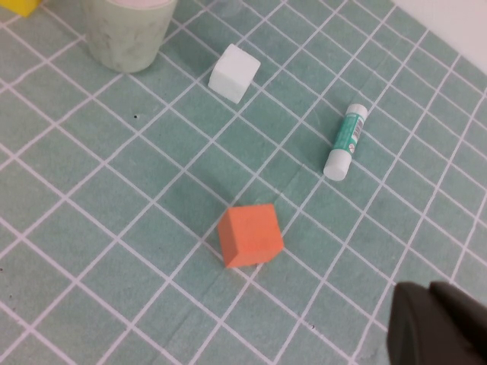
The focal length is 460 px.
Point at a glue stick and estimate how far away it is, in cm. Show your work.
Pixel: (335, 170)
Endpoints: (335, 138), (355, 145)
Span in pixels = √((355 - 335)² + (145 - 138)²) = 21 px
Physical span ≈ 1.9 cm
Distance = focal length · physical span / span in pixels = 460 · 1.9 / 21 = 41.6 cm
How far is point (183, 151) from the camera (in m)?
0.390
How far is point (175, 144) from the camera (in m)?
0.391
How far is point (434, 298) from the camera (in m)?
0.102
